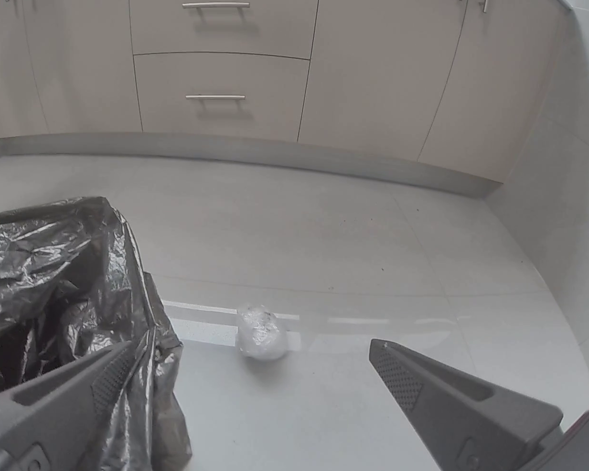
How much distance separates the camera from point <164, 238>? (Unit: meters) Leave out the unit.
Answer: 0.479
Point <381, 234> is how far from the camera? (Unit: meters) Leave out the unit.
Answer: 0.623
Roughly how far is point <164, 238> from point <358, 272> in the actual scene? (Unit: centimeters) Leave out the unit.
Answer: 41.7
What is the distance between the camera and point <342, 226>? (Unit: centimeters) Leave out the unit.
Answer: 61.9
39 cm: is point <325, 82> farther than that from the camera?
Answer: Yes
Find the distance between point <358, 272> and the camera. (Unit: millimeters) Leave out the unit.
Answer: 516
